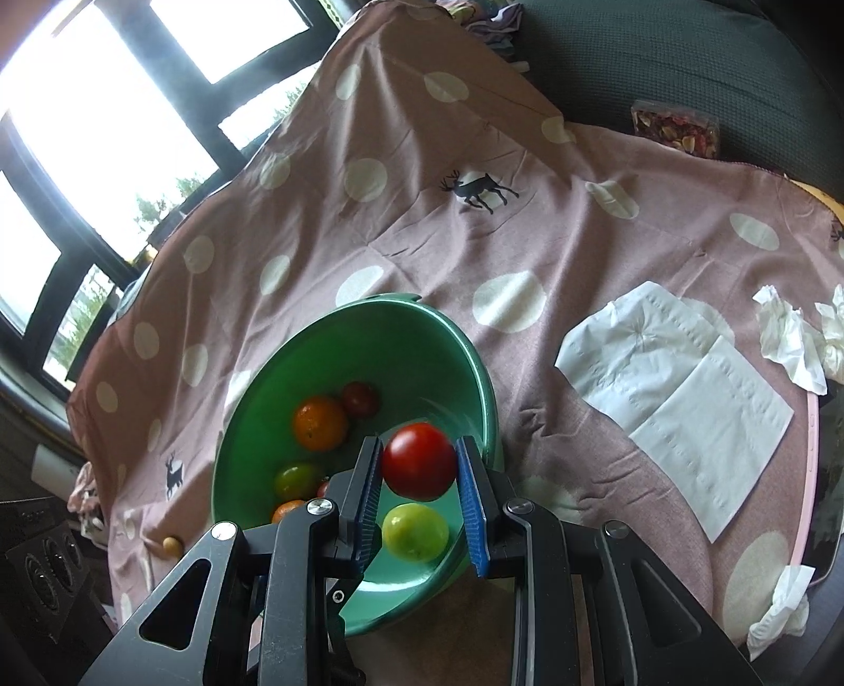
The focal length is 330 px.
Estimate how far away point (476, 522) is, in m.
0.077
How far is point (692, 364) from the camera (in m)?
0.161
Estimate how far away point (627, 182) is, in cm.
29.7
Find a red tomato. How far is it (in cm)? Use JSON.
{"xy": [420, 458], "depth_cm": 10.6}
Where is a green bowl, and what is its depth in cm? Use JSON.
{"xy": [396, 344], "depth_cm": 22.1}
